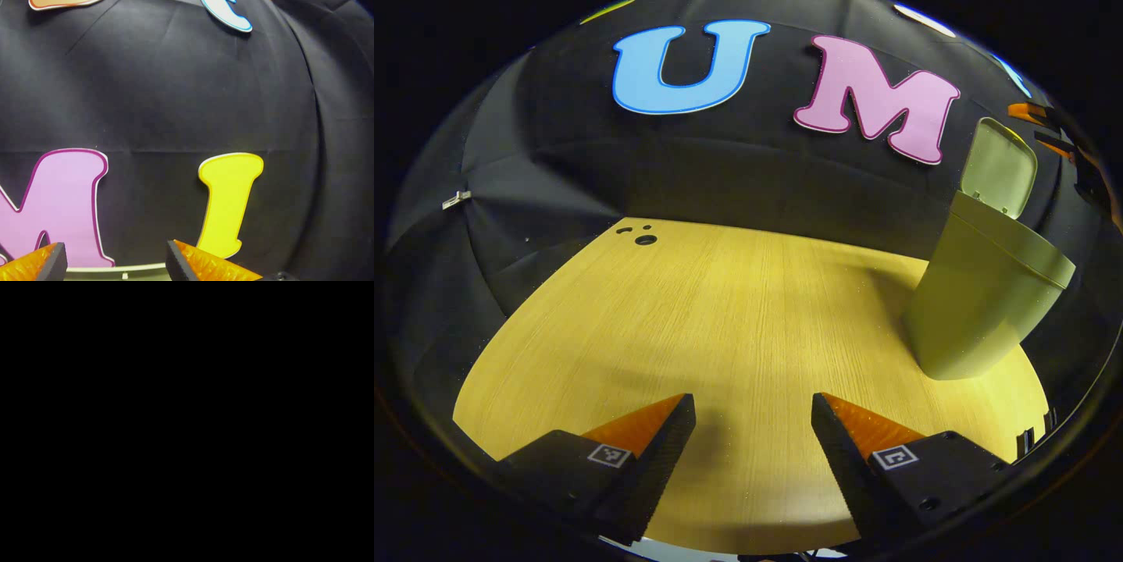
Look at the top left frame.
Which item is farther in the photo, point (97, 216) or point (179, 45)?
point (179, 45)

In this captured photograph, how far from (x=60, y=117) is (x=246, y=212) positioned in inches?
17.53

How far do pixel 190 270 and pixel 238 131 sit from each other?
0.361 meters

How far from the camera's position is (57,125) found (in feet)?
0.948

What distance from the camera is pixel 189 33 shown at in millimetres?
399

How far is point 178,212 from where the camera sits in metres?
0.377

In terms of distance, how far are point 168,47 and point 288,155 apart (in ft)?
1.322

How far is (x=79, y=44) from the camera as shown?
0.308 metres

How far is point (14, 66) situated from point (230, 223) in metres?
0.568

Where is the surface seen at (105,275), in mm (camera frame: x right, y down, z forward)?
(-61, 137, 139)

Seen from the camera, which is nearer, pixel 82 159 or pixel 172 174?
pixel 82 159

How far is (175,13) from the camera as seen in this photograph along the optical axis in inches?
15.45

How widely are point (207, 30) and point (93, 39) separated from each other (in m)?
0.254

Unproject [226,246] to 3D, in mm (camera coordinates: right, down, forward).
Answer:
(114, 271, 433)

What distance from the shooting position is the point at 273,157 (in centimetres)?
47.7

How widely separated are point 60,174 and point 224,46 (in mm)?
454

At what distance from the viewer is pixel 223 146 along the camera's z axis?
413 millimetres

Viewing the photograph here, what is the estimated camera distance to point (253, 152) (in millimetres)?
446

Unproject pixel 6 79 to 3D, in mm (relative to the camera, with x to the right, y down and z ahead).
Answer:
(-299, -135, 248)

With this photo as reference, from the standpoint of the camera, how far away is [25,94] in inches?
10.42
